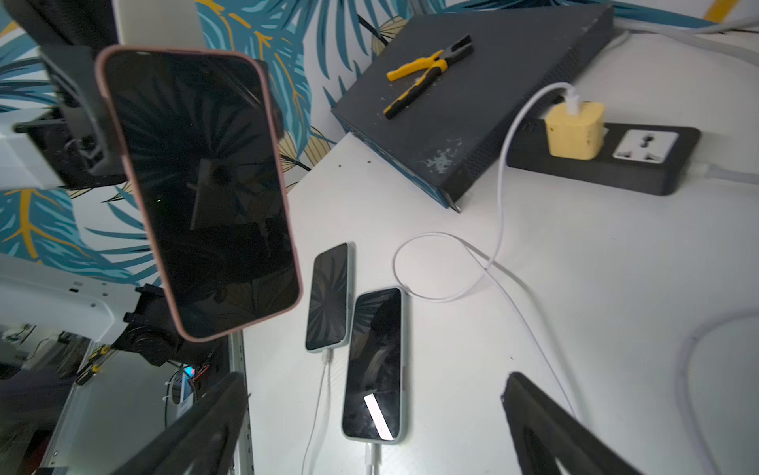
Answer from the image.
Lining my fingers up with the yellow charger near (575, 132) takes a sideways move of 18.8 cm to the right.
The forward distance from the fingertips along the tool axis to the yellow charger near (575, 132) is 20.2 cm.
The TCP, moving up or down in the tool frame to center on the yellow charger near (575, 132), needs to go 5.7 cm up.
